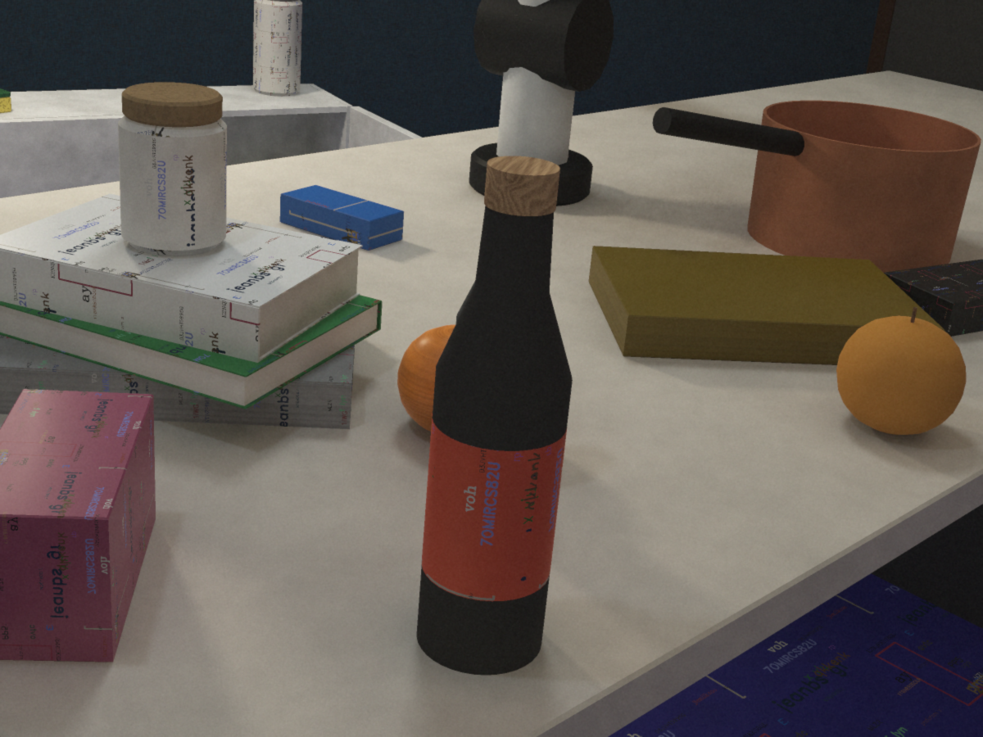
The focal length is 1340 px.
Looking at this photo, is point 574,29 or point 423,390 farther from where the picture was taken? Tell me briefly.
Looks like point 574,29.

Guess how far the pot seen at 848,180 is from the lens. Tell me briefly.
About 118 cm from the camera.

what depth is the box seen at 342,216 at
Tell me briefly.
Approximately 116 cm.

